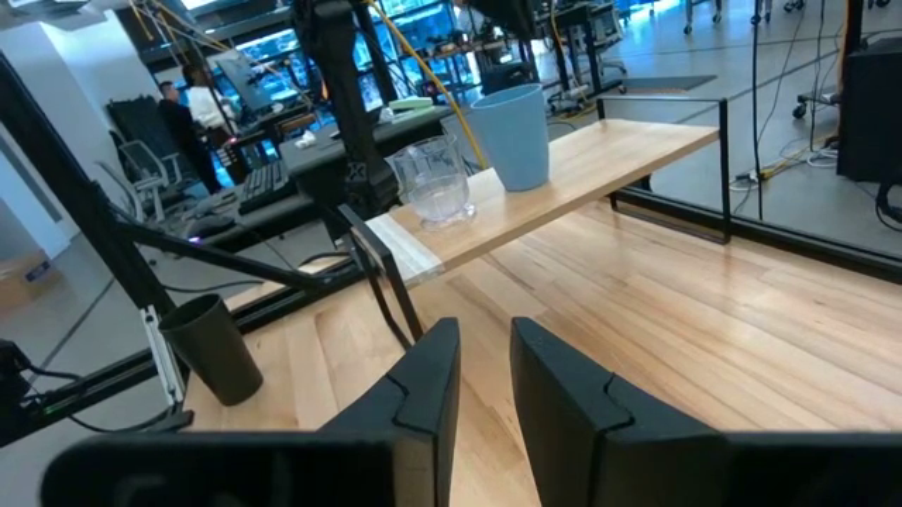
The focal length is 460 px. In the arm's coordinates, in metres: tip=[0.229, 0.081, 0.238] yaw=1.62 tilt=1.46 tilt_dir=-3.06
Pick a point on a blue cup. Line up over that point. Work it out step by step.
Blue cup: pixel (513, 134)
Going straight down, the gripper lands: below the image
Offset right in the image: about 0.046 m
Offset up in the image: about 0.403 m
Image right, in the arm's axes = (cos(yaw), sin(yaw)) = (cos(1.62), sin(1.62)) = (-0.049, 0.999)
Image up, in the arm's axes = (-sin(yaw), cos(yaw)) = (-0.999, -0.049)
Move = offset right * image right + offset up * image up = 0.046 * (-0.049, 0.999) + 0.403 * (-0.999, -0.049) = (-0.405, 0.026) m
Target = tip + move = (0.229, 0.081) + (-0.405, 0.026) = (-0.176, 0.107) m
Length of the move = sqrt((-0.405)^2 + 0.026^2) = 0.406 m
Lined up before moving (within 0.02 m)? 0.406 >= 0.02, so no
